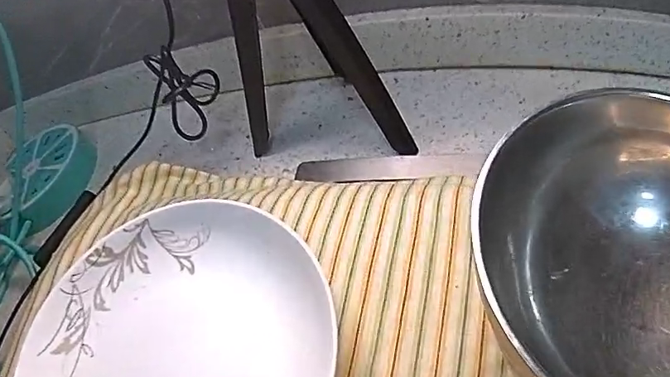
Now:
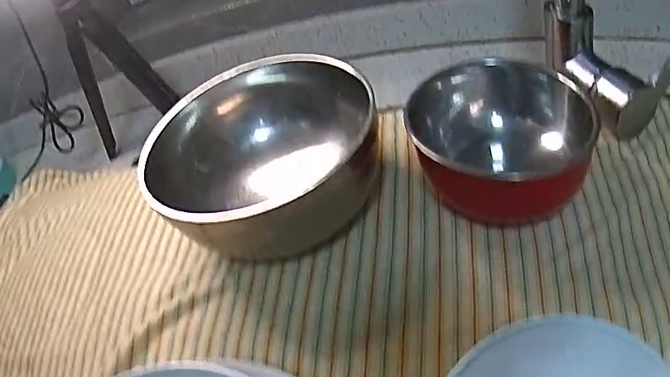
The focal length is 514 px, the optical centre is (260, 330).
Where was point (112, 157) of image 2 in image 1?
[260, 152]
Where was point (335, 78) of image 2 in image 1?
out of view
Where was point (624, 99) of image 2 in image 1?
out of view
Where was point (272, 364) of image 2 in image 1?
out of view
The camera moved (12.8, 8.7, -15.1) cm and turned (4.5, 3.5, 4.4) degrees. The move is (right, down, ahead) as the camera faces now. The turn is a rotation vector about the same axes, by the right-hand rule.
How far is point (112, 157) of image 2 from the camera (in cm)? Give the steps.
Same point in image 1: (260, 152)
Lens distortion: too large to triangulate
Estimated depth ≈ 51.0 cm
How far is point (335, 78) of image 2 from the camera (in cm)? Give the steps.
Same point in image 1: out of view, so can't triangulate
Estimated depth ≈ 28.2 cm
